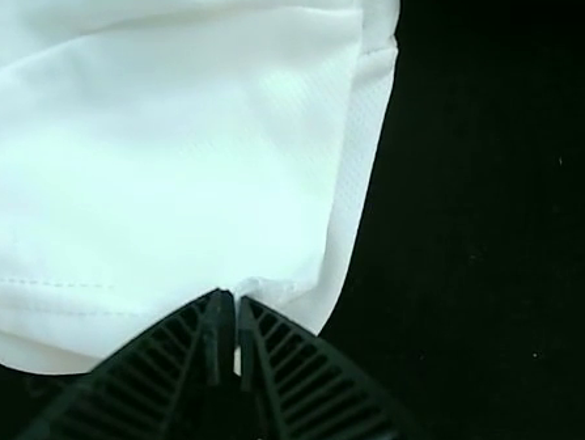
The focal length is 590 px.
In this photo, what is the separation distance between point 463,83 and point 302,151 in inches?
1.90

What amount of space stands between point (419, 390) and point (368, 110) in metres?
0.094

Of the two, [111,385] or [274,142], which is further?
[274,142]

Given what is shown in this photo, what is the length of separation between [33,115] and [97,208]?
0.029 m

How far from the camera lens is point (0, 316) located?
157 mm

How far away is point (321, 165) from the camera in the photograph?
0.532 ft

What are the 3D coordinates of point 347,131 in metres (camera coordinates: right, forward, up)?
(0.015, 0.162, 0.024)

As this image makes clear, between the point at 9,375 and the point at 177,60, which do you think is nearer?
the point at 177,60

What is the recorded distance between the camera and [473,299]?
0.185 metres

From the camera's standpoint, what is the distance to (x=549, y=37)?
16.2 cm

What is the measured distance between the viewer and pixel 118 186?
0.158m

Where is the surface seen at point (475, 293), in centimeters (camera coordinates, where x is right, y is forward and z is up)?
(5.7, 18.5, -2.3)

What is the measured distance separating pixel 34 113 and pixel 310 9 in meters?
0.076

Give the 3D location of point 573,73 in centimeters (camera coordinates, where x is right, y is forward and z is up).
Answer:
(7.7, 16.5, 4.0)

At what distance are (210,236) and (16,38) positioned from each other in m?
0.070

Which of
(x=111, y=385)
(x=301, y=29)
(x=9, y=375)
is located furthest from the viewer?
(x=9, y=375)

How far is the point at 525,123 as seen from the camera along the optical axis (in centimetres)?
16.9

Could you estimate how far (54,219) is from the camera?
0.513ft

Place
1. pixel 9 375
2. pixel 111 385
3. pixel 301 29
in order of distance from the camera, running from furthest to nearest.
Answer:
pixel 9 375 > pixel 301 29 > pixel 111 385

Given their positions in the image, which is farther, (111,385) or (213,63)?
(213,63)

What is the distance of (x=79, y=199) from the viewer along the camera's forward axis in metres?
0.157

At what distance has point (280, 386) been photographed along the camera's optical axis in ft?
0.334

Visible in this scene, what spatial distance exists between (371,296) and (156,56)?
9.4 cm
